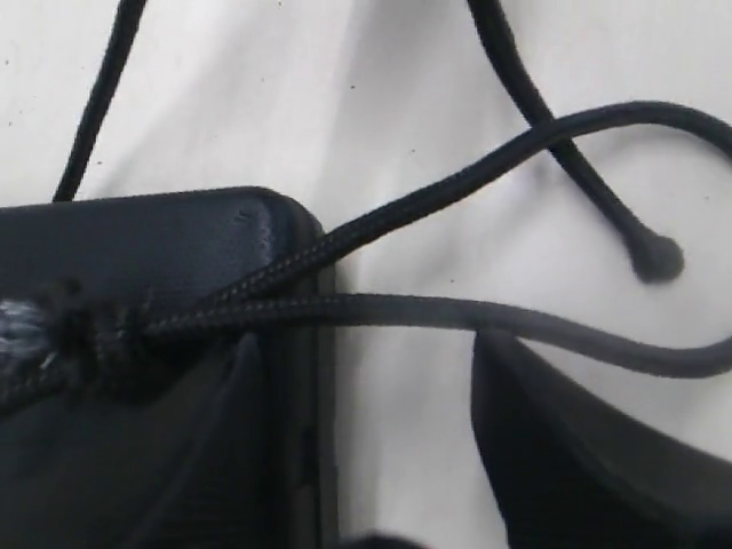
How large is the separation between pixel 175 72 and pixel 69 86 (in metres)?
0.05

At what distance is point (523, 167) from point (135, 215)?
0.12 metres

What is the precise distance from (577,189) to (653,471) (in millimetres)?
122

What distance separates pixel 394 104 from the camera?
19.8cm

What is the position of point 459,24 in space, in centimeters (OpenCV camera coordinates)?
(3.4, -7.9, 19.8)

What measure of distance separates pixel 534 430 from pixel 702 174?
4.78 inches

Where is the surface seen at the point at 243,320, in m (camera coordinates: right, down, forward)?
(-0.027, 0.016, 0.127)

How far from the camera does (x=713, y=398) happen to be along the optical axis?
15.8 centimetres

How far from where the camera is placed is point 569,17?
190mm

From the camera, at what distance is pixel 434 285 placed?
0.18 meters

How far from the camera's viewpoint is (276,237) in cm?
13.8

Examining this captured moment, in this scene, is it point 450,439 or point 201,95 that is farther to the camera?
point 201,95

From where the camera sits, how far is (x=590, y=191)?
0.17 meters

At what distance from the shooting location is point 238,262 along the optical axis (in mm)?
138

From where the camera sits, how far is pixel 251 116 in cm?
21.0

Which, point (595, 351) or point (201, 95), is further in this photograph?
point (201, 95)
